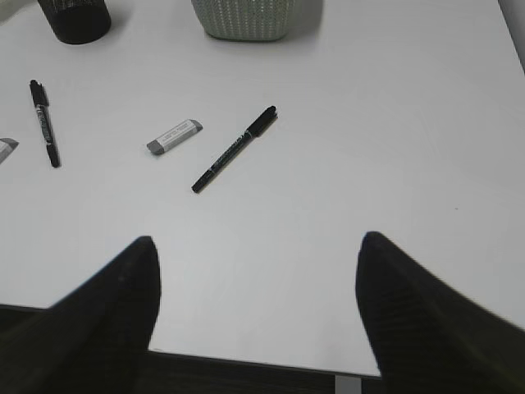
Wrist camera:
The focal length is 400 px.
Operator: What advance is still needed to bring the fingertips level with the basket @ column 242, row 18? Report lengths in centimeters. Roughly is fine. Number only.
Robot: 44
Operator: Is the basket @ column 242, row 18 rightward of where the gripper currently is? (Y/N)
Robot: N
